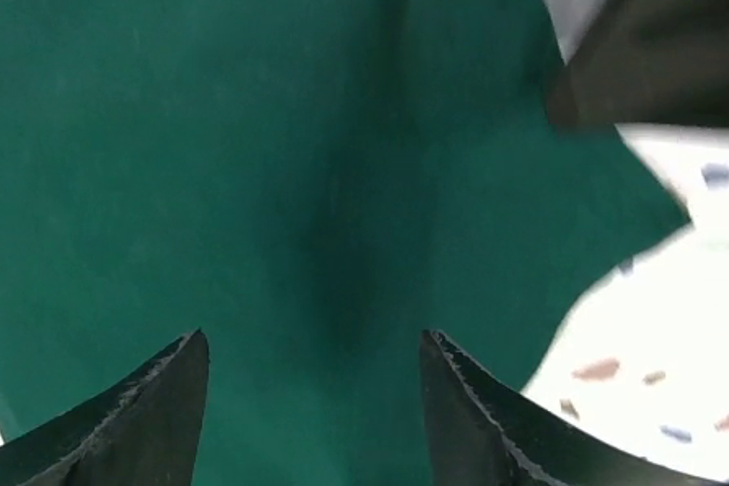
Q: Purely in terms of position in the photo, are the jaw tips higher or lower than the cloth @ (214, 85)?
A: lower
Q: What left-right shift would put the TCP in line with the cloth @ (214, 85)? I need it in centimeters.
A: left by 3.4 centimeters
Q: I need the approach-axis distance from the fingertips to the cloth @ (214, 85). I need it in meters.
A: 0.089 meters
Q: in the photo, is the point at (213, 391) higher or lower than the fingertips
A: lower
